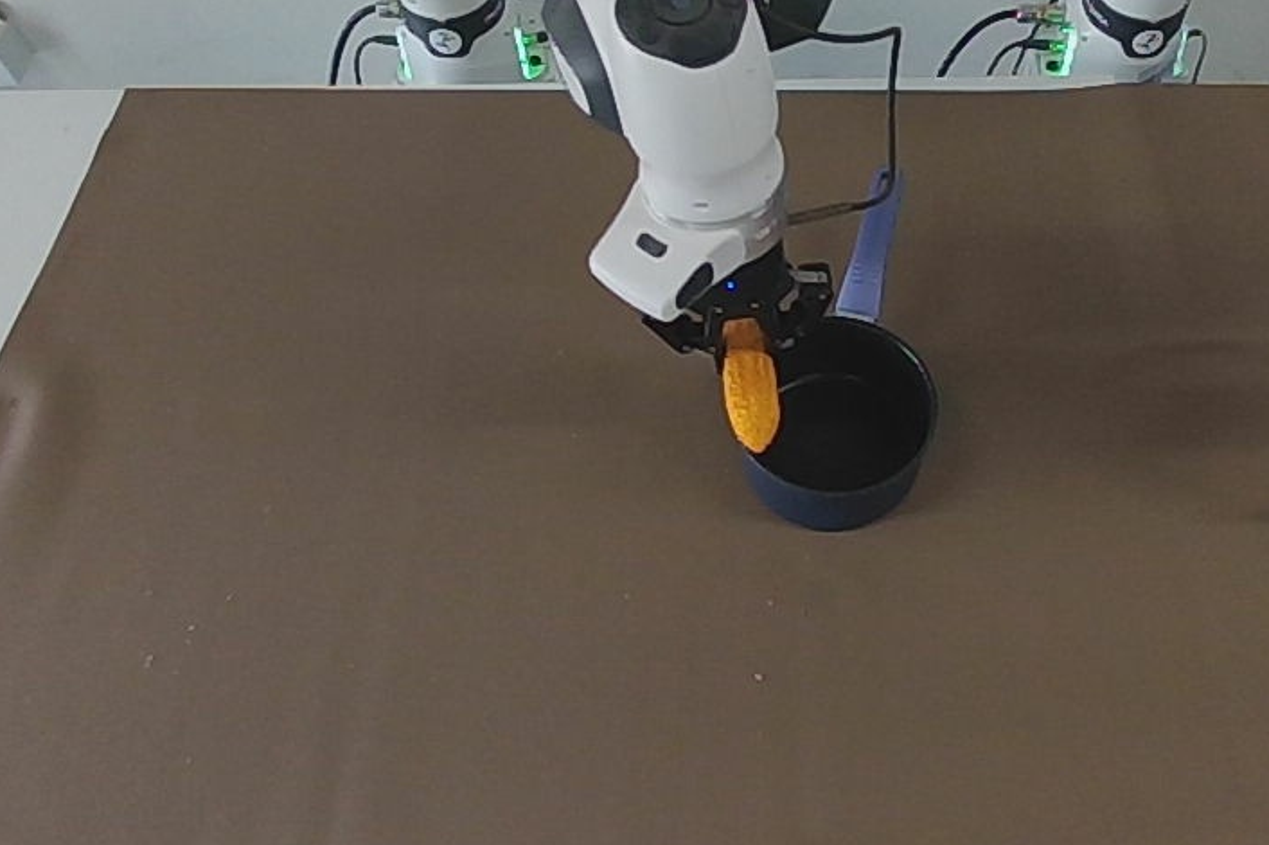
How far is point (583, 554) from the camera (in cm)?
91.9
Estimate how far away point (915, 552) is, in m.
0.924
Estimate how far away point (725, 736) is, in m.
0.834
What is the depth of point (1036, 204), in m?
1.153
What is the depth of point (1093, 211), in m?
1.148
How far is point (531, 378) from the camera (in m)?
1.017
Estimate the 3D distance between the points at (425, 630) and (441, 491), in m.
0.120
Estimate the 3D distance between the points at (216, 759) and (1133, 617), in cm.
71.3
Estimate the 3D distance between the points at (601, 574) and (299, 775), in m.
0.258
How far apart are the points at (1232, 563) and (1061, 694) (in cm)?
19.1
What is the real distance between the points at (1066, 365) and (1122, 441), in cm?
8.9
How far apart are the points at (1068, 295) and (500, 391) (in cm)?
55.0
